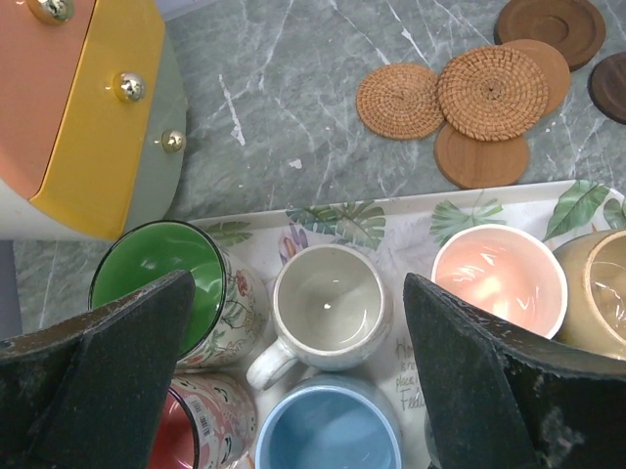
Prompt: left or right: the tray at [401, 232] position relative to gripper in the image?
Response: right

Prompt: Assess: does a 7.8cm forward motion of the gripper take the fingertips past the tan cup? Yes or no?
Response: Yes

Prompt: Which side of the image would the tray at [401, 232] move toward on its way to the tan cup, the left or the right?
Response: right

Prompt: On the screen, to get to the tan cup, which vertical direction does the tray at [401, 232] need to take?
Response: down

